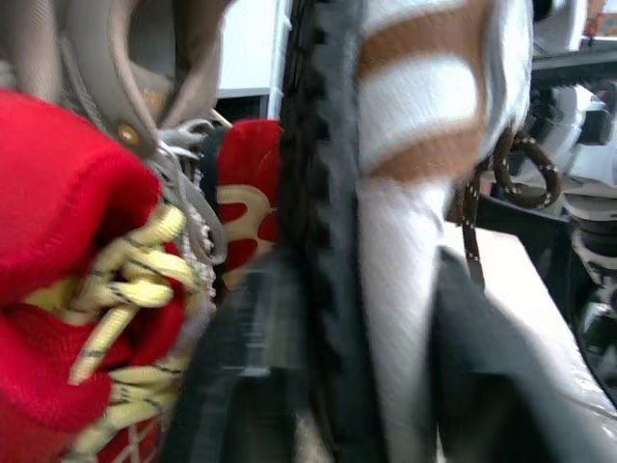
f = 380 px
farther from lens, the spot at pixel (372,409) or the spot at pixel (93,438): the spot at pixel (93,438)
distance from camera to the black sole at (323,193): 6.6 centimeters
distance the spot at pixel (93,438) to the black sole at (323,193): 7.8 centimeters
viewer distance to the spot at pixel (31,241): 6.2 centimeters
